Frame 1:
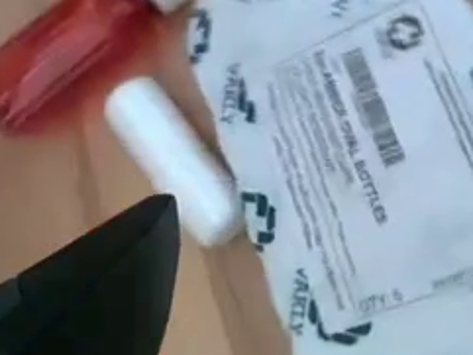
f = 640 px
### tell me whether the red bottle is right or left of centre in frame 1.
Left.

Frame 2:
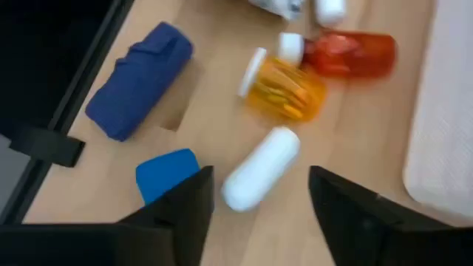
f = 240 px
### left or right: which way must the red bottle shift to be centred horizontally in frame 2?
Left.

